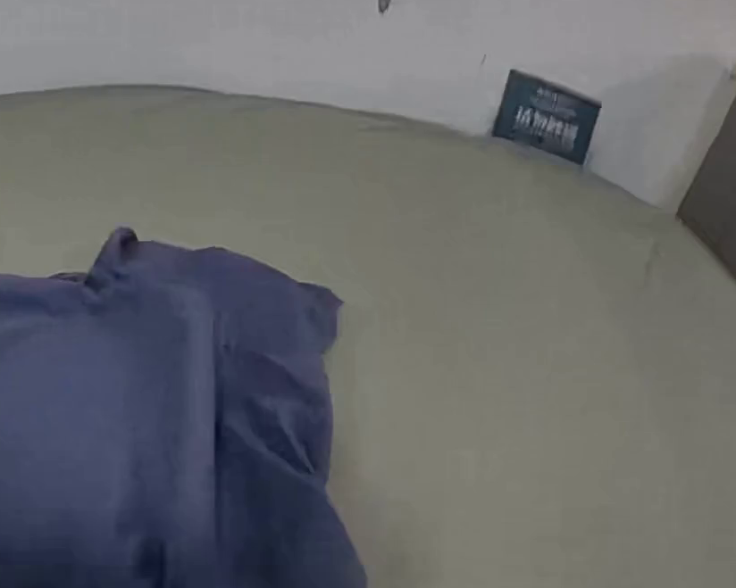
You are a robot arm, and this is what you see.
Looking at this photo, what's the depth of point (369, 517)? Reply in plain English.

The depth of point (369, 517) is 24.9 cm.

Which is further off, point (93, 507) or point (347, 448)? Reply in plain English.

Depth comparison of point (93, 507) and point (347, 448): the farther is point (347, 448).

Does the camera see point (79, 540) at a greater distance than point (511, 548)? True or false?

False

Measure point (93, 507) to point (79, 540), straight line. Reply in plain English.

Point (93, 507) and point (79, 540) are 1.9 cm apart.

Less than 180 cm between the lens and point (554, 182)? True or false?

True

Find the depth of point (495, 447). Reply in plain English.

The camera depth at point (495, 447) is 30.9 cm.

